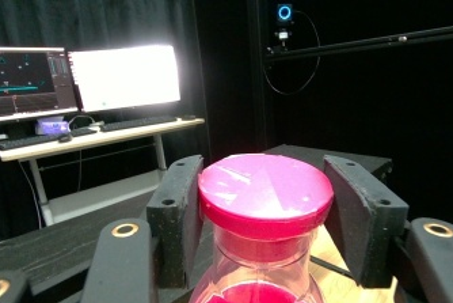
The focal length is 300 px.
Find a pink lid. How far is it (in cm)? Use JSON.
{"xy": [266, 193], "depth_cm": 8.2}
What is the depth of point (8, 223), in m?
1.721
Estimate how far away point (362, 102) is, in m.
1.285
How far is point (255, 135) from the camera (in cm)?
166.7
